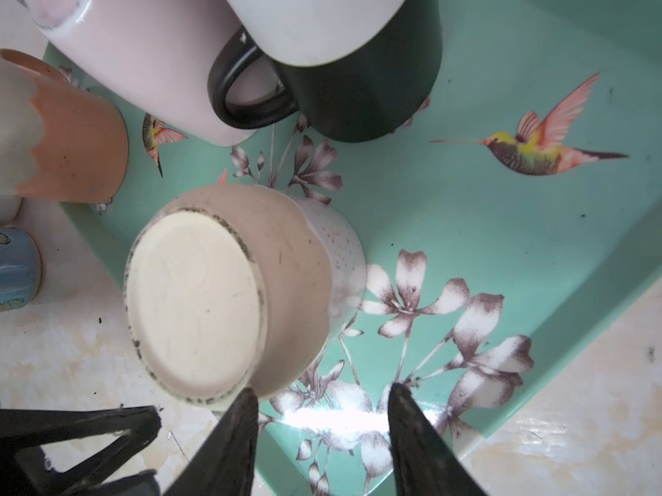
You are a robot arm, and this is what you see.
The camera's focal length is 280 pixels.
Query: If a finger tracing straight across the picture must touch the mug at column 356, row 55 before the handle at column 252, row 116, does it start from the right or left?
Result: right
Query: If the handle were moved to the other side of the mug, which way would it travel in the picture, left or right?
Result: right
